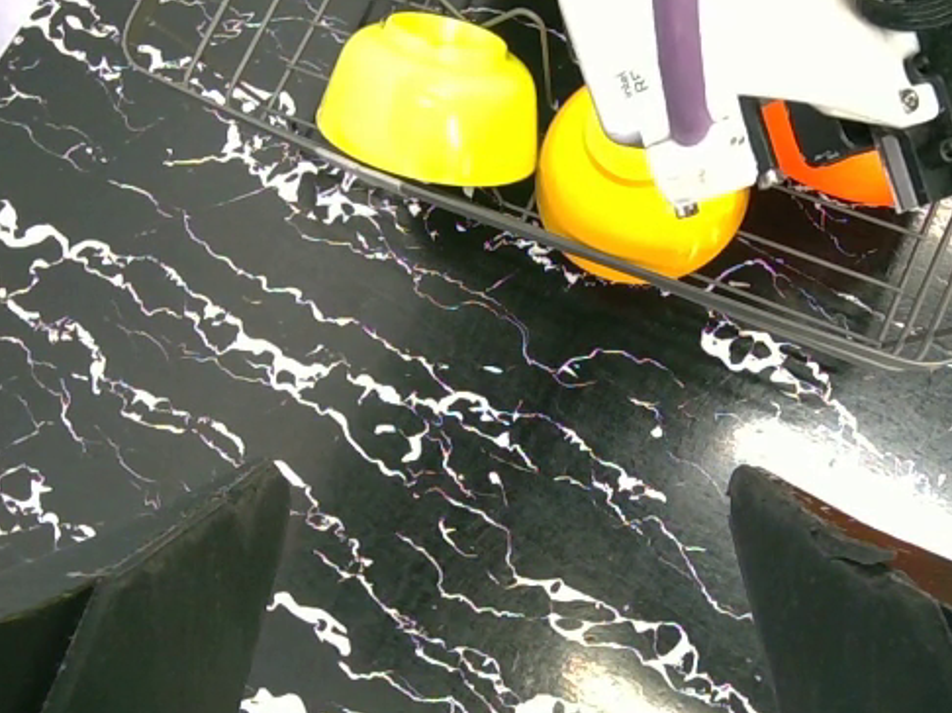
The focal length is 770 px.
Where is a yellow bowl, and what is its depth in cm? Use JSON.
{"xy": [428, 100], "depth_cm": 33.9}
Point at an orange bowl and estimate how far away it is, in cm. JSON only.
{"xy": [855, 179], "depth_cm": 34.3}
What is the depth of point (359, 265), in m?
0.447
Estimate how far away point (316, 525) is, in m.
0.425
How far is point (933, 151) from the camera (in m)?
0.174
